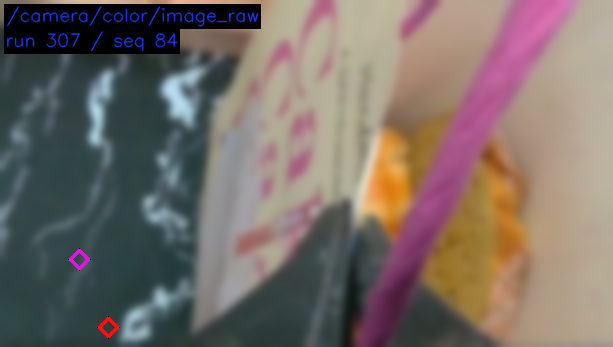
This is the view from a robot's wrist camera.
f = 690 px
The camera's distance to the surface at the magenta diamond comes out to 0.425 meters.
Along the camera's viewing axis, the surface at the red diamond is 0.412 meters out.
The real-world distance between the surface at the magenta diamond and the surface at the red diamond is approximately 0.045 meters.
